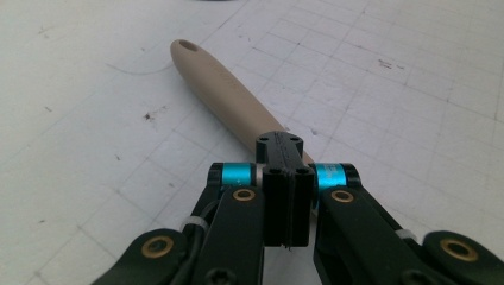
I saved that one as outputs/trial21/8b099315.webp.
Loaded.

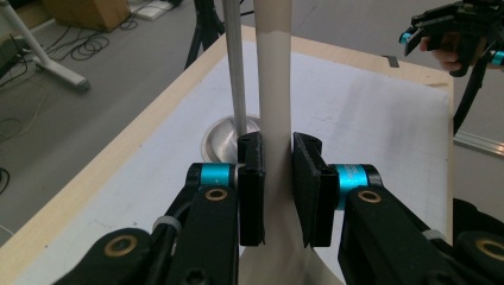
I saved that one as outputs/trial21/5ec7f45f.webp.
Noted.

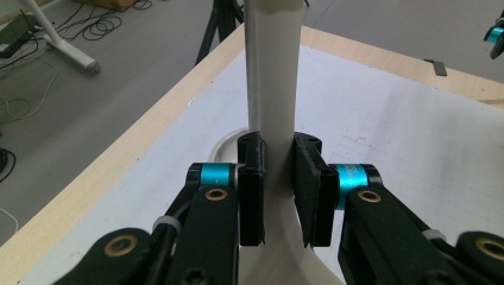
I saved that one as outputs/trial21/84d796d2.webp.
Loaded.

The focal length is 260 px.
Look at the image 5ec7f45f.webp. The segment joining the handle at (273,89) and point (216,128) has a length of thirty-nine centimetres.
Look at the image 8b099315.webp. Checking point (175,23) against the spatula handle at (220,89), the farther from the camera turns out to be point (175,23).
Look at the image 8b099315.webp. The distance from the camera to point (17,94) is fifteen centimetres.
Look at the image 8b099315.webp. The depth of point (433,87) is fifteen centimetres.
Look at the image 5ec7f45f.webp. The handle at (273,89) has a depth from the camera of ten centimetres.
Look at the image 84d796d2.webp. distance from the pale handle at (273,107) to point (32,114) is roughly one hundred sixty-five centimetres
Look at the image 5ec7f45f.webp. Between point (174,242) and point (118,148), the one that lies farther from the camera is point (118,148).
